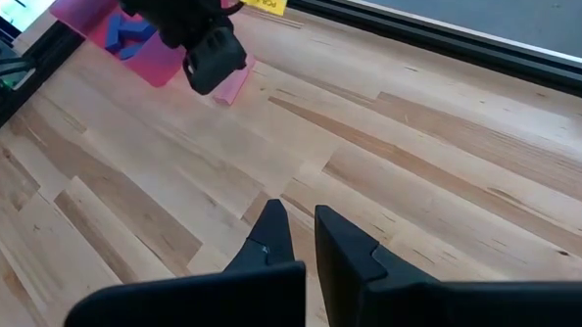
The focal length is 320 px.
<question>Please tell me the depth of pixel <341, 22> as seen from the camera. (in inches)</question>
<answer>around 16.3 in</answer>
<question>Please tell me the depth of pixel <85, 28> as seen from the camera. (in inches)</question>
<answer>around 21.8 in</answer>
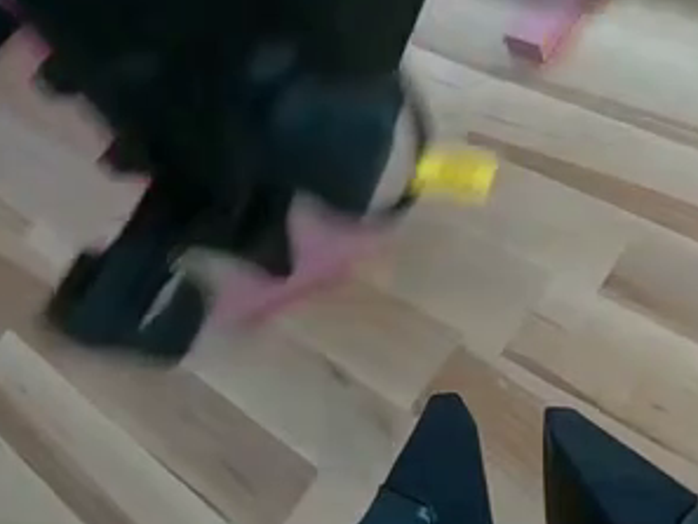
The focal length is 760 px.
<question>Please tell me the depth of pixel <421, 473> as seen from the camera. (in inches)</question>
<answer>around 3.2 in</answer>
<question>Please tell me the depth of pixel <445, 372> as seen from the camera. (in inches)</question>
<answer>around 13.6 in</answer>
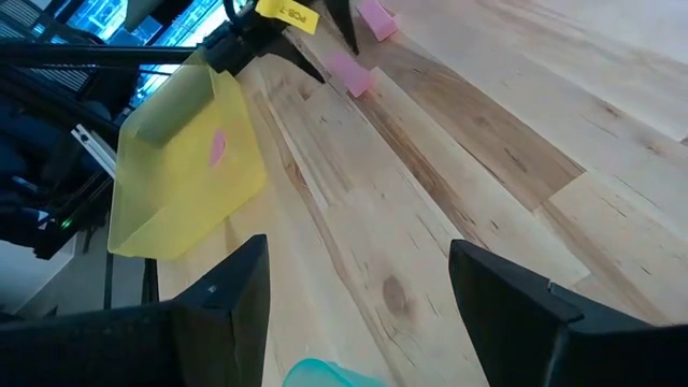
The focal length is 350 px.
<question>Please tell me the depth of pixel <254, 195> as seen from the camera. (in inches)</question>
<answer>around 15.4 in</answer>
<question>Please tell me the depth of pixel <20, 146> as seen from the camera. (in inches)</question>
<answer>around 68.8 in</answer>
